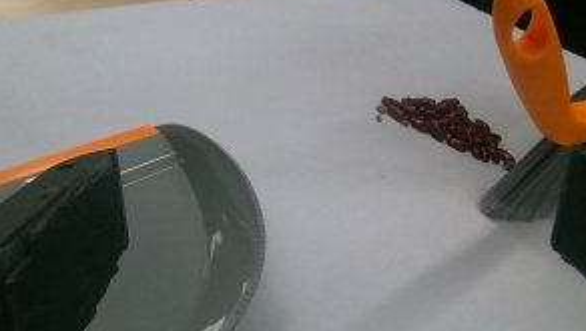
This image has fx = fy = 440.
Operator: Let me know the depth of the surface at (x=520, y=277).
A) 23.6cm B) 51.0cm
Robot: A)
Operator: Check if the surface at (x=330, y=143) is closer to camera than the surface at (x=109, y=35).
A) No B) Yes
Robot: B)
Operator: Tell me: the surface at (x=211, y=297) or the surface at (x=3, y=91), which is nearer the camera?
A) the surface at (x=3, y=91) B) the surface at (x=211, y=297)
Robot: B)
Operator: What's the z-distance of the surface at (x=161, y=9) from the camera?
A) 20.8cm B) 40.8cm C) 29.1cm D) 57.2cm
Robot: B)
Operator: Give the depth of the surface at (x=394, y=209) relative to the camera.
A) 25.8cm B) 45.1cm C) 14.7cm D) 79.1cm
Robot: A)
